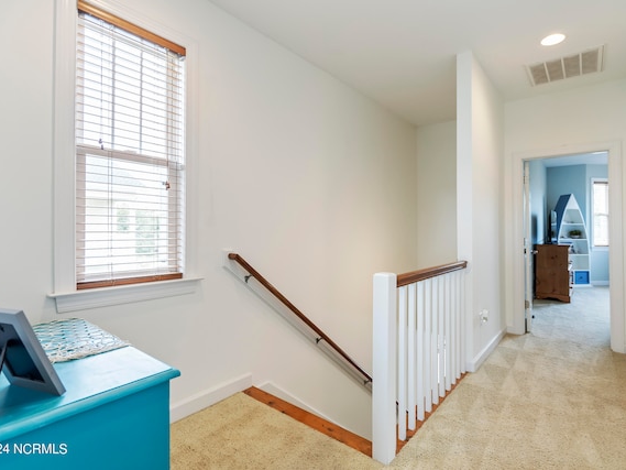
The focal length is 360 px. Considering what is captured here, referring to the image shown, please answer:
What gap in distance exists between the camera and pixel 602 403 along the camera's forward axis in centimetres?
226

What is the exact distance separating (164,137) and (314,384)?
7.27 ft

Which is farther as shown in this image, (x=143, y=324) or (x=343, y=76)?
(x=343, y=76)

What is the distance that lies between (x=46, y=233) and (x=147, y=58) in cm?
109

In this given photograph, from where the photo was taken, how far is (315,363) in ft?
9.99

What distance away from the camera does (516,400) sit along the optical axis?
2328mm

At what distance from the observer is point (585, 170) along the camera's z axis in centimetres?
726

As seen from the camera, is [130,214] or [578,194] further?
[578,194]

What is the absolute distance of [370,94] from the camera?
3.79 meters

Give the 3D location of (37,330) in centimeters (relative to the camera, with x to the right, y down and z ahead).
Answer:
(-108, 38, 144)

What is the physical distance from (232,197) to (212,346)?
963mm

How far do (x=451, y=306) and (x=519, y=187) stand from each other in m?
2.03

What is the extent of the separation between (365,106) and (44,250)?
3.18m

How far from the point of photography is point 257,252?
2.58 metres

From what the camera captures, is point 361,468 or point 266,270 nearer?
point 361,468

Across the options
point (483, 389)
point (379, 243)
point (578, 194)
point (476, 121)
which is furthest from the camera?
point (578, 194)

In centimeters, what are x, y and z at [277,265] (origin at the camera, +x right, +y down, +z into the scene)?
(-27, 24, 274)

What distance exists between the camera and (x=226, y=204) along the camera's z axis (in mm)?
2368

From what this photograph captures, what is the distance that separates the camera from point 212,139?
90.2 inches

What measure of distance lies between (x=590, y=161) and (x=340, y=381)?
706 centimetres

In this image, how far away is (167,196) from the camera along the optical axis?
2121mm

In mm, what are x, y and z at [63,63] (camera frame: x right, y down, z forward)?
(-1138, -783, 1665)

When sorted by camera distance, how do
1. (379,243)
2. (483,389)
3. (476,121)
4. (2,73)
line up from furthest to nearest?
1. (379,243)
2. (476,121)
3. (483,389)
4. (2,73)
